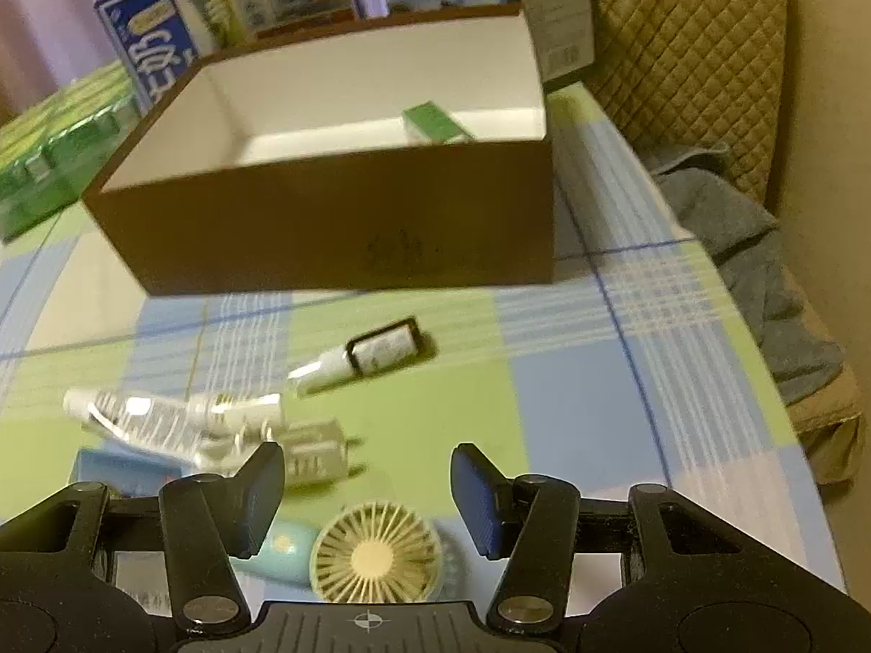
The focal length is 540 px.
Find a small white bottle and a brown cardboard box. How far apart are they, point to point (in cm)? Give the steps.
Small white bottle: at (398, 343), depth ~ 33.2 cm
Brown cardboard box: at (275, 171), depth ~ 32.1 cm
Difference across the image ~ 13.1 cm
Depth difference = 33.2 - 32.1 = 1.1 cm
Distance = sqrt(difference across the image**2 + depth difference**2) = sqrt(13.1**2 + 1.1**2) = 13.1 cm
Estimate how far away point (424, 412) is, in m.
0.319
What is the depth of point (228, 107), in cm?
56.0
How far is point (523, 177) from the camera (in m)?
0.291
